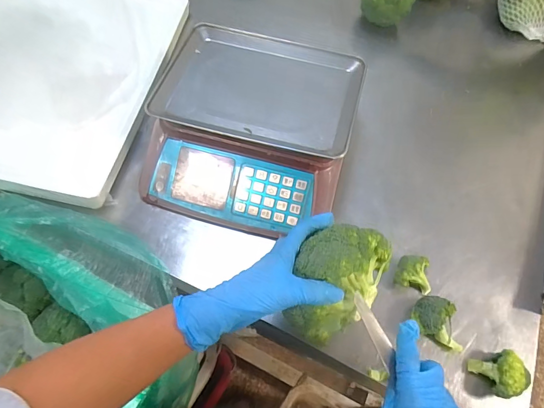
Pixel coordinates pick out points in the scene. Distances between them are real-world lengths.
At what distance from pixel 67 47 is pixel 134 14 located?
17.7 cm

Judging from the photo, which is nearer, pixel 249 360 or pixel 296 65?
pixel 296 65

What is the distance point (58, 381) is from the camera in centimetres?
30.6

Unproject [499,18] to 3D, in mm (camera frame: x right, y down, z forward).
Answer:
(545, -445, 874)

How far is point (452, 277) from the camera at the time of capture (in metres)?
0.578

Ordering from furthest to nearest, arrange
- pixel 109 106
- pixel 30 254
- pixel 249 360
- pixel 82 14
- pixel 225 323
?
pixel 249 360 > pixel 82 14 > pixel 109 106 > pixel 30 254 > pixel 225 323

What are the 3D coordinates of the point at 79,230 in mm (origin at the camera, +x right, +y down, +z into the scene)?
(-294, 41, 565)

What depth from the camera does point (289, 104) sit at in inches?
24.31

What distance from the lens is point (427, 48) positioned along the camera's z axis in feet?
2.781

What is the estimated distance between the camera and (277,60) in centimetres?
66.8

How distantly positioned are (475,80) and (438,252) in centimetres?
42.4

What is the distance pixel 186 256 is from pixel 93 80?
0.360 m

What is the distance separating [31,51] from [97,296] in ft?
1.443

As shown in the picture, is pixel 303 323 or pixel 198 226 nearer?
pixel 303 323

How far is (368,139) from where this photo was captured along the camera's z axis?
0.694 metres

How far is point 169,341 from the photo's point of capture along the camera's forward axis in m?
0.345

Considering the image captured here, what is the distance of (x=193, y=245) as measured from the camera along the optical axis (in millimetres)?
610

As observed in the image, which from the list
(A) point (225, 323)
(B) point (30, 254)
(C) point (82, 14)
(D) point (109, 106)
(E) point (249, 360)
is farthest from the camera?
(E) point (249, 360)

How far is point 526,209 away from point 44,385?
726mm

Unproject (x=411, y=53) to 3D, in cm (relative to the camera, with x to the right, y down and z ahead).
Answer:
(31.8, -34.4, 83.6)

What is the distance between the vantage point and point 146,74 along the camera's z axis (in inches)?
28.37

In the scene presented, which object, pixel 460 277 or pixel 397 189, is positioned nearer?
pixel 460 277

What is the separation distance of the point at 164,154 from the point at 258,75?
0.217m
